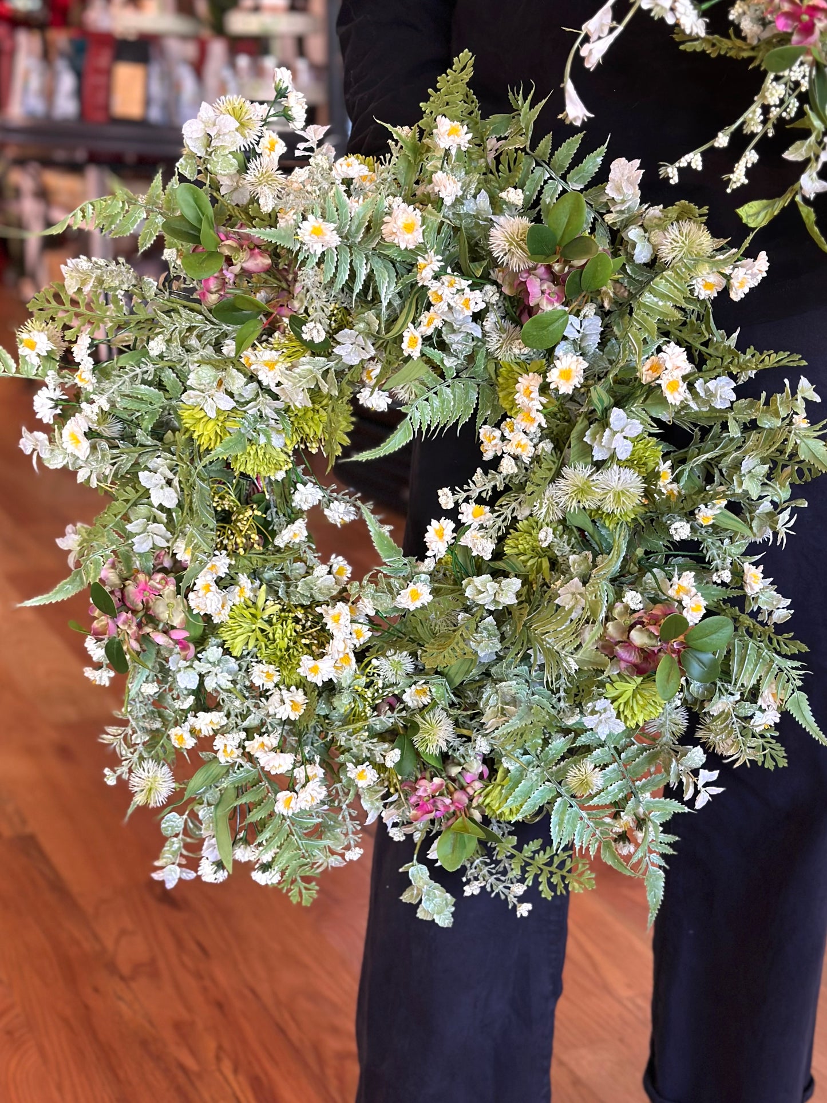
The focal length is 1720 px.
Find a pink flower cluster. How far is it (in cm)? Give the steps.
Location: (143, 610)
Endpoints: (101, 584), (194, 647)
Span in the image = √((194 − 101)² + (647 − 584)²) = 112 px
Actual span ≈ 9.0 cm
Distance from the camera = focal length × actual span ÷ span in the image = 1720 × 9.0 ÷ 112 = 138.2 cm
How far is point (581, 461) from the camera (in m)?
1.311
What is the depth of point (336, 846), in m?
1.398
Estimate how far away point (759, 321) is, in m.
1.334
